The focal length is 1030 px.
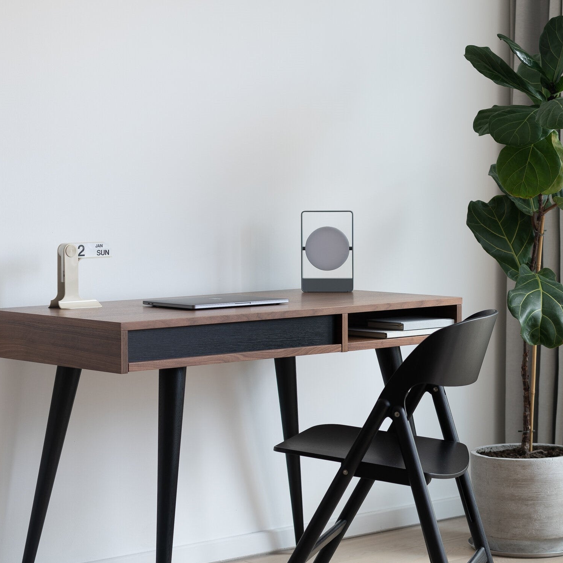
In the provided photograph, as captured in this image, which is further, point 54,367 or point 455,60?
point 455,60

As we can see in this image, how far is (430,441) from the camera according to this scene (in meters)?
2.48

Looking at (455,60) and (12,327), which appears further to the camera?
(455,60)

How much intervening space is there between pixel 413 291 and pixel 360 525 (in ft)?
2.57

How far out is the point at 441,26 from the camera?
3452 millimetres

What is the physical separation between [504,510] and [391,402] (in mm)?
1071

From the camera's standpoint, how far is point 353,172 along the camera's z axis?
3.28m

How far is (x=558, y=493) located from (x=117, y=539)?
1.30 meters

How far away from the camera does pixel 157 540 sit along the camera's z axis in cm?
228

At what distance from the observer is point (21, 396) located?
2.65 meters

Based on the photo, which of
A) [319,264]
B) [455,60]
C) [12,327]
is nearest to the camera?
[12,327]

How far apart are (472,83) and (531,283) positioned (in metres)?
0.92

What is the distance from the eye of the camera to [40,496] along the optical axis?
8.30ft

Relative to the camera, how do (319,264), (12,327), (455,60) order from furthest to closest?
1. (455,60)
2. (319,264)
3. (12,327)

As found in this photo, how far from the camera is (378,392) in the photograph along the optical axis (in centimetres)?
337

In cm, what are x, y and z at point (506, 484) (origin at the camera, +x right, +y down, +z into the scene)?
(67, 61, 307)

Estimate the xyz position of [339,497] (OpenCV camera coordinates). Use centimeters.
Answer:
(12, 47, 221)

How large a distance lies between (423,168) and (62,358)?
158 cm

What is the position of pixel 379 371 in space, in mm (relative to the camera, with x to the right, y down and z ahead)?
(321, 295, 3388)

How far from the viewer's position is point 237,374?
3.05 meters

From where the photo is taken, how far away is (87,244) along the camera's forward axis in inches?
99.8

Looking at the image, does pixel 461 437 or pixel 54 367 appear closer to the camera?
pixel 54 367

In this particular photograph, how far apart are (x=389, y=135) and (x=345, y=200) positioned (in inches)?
11.0
